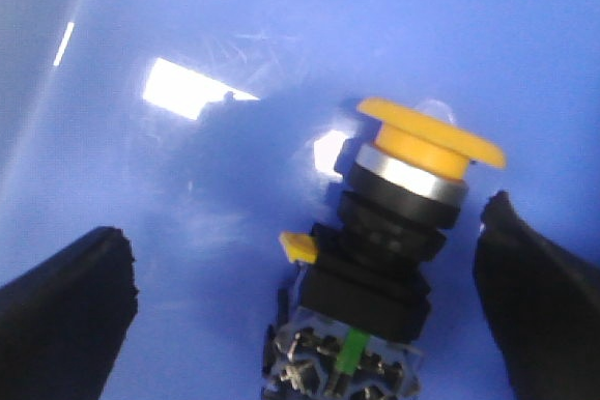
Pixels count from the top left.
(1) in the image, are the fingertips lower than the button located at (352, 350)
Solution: no
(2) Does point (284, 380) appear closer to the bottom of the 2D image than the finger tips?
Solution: yes
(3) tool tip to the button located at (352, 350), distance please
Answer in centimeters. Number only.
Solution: 1.9
